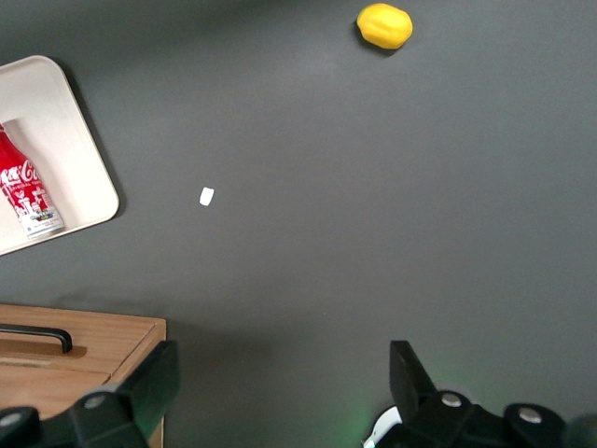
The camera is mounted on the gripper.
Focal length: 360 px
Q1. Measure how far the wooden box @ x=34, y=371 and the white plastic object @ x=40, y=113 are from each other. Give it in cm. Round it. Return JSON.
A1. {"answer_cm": 39}

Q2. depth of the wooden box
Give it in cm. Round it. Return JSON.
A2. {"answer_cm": 47}

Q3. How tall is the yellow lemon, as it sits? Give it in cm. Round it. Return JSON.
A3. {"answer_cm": 4}

